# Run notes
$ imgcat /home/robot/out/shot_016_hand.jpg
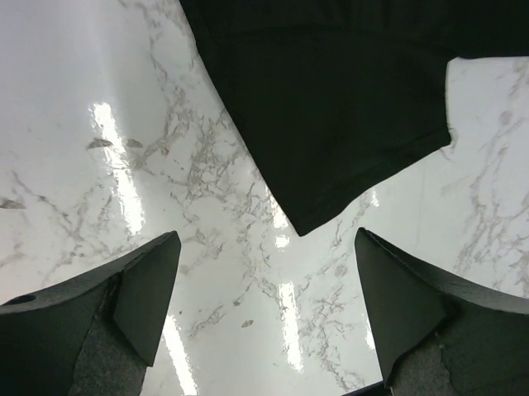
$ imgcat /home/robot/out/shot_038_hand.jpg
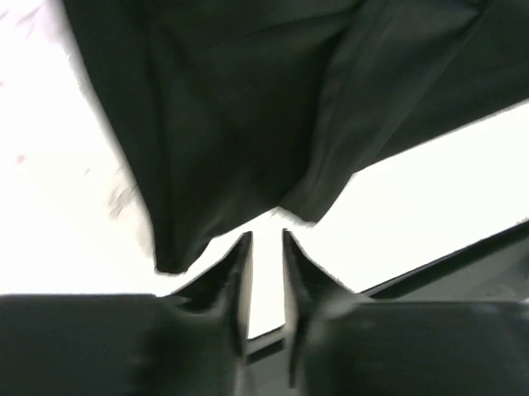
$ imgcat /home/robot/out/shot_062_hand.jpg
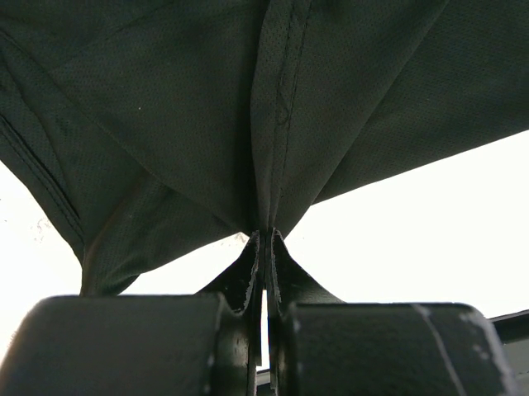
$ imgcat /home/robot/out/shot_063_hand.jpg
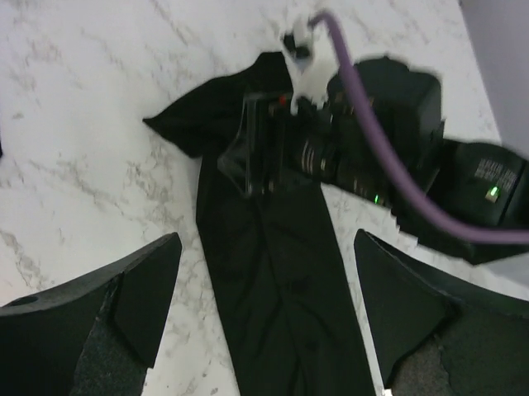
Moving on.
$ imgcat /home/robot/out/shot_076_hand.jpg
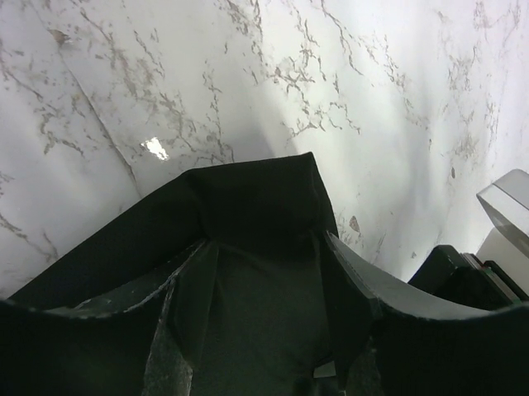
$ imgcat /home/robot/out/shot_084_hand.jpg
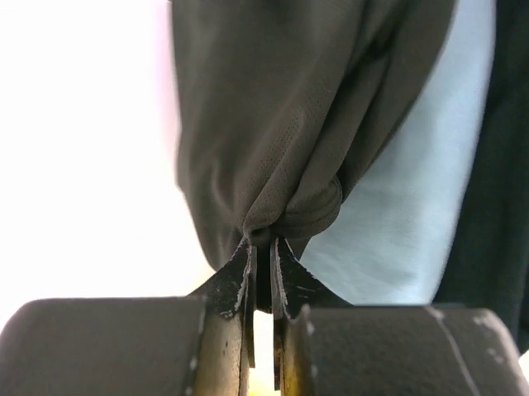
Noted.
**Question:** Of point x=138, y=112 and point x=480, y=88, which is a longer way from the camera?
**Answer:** point x=138, y=112

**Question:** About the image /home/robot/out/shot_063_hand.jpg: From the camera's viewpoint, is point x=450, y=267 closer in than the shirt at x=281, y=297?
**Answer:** no

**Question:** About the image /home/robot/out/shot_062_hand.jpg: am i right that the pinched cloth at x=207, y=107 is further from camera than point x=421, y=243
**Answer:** no

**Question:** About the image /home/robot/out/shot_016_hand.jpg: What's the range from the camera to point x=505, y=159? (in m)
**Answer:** around 0.294 m

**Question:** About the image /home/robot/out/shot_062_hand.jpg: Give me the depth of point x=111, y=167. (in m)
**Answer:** around 0.149 m

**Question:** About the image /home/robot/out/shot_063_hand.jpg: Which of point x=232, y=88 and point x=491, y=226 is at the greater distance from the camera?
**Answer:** point x=232, y=88

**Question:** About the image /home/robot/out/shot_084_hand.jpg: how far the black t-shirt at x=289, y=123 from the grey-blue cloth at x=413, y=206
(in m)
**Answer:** around 0.072 m

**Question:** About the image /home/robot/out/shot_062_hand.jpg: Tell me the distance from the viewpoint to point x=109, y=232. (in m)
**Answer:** around 0.153 m

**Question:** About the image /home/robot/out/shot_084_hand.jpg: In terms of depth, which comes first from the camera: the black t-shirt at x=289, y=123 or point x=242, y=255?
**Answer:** point x=242, y=255

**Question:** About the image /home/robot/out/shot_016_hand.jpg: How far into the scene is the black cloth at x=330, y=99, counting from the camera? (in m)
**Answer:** around 0.218 m

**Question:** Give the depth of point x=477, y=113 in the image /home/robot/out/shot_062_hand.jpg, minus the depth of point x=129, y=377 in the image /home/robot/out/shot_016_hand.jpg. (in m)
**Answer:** 0.049 m

